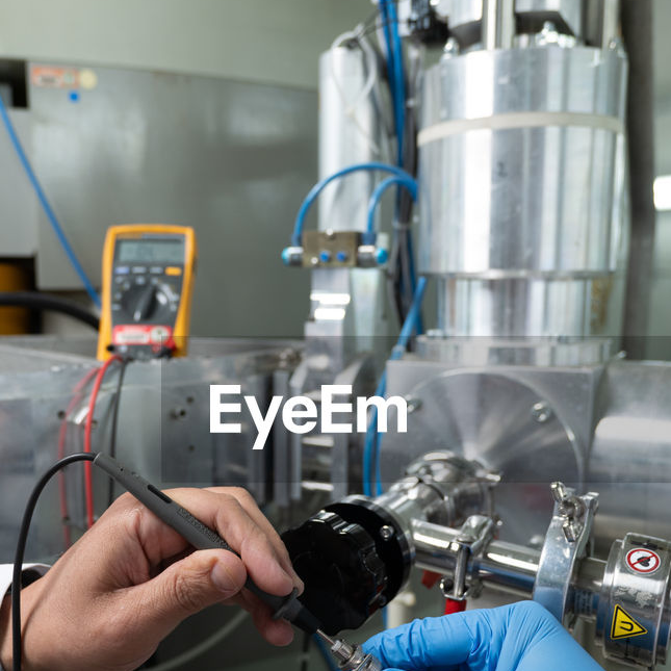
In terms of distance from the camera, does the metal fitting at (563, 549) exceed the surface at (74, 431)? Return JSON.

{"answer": false}

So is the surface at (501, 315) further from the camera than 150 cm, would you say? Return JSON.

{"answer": false}

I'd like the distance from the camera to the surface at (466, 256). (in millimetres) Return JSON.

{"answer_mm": 710}

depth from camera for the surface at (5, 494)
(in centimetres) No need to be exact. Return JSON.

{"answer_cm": 69}

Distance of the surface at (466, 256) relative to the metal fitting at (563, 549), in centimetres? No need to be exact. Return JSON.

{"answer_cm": 28}

